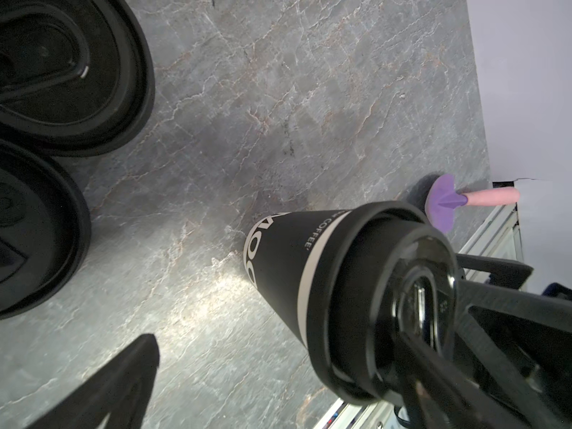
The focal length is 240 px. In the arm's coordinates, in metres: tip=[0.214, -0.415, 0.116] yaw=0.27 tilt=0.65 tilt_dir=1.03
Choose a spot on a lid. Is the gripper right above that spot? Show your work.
Lid: at (8, 219)
Where the gripper would land: (205, 279)
Gap right in the image ≈ -0.096 m
Gap up in the image ≈ 0.047 m
Image right, in the arm's axes = (cos(yaw), sin(yaw)) = (cos(0.27), sin(0.27)) = (0.964, 0.267)
Image up, in the arm's axes = (-sin(yaw), cos(yaw)) = (-0.267, 0.964)
Move = gap right · image right + gap up · image up = -0.096 · (0.964, 0.267) + 0.047 · (-0.267, 0.964) = (-0.105, 0.020) m
Target = tip + move = (0.214, -0.415) + (-0.105, 0.020) = (0.109, -0.395) m
Length of the move = √((-0.105)² + 0.020²) = 0.107 m
Lined up (within 0.02 m)? 0.107 ≥ 0.02, so no
